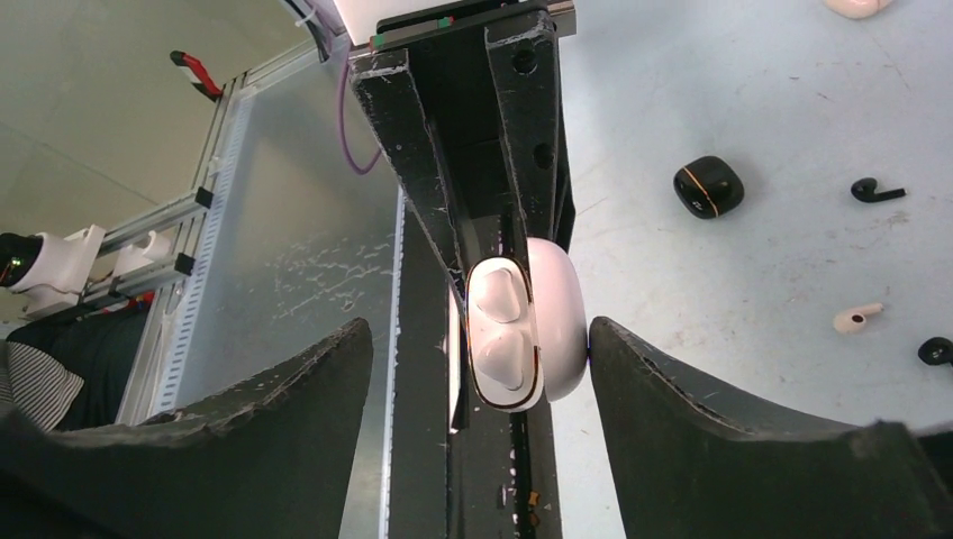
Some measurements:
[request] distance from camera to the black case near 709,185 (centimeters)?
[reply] 38.2
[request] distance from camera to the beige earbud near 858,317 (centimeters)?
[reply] 31.5
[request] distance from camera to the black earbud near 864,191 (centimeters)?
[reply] 34.3
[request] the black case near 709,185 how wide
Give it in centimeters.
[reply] 4.5
